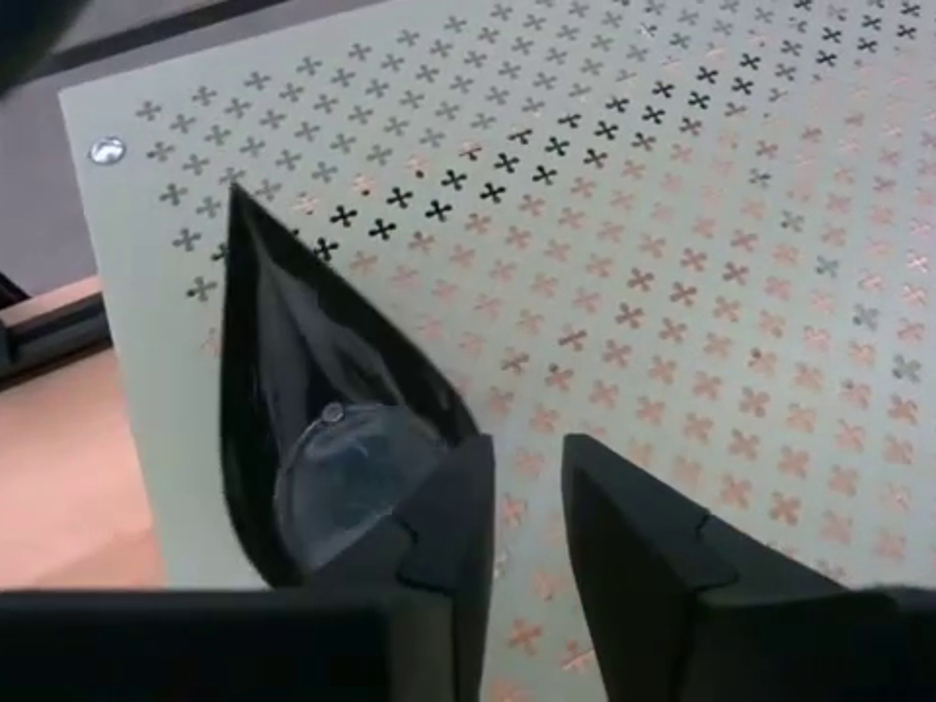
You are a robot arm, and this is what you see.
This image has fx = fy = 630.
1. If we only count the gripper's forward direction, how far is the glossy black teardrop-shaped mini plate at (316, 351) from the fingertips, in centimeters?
about 4.6 centimeters
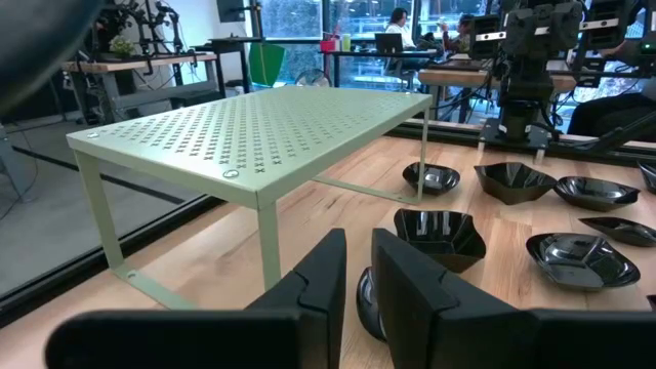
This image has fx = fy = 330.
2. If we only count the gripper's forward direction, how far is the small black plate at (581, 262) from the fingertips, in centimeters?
about 18.3 centimeters
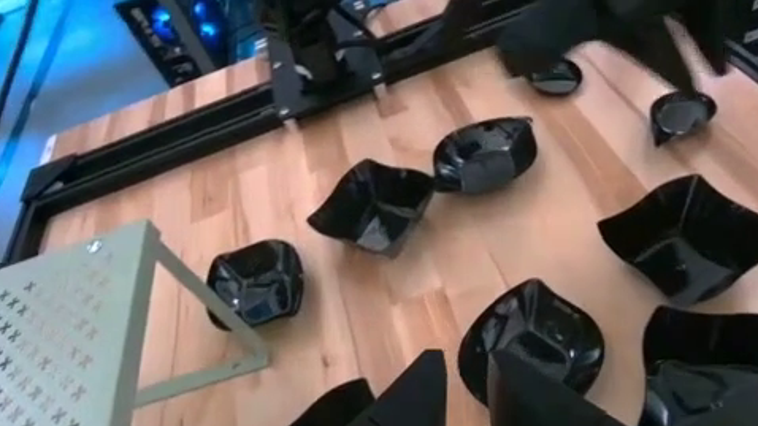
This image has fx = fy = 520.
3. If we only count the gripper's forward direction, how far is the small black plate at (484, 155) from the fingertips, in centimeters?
about 36.3 centimeters
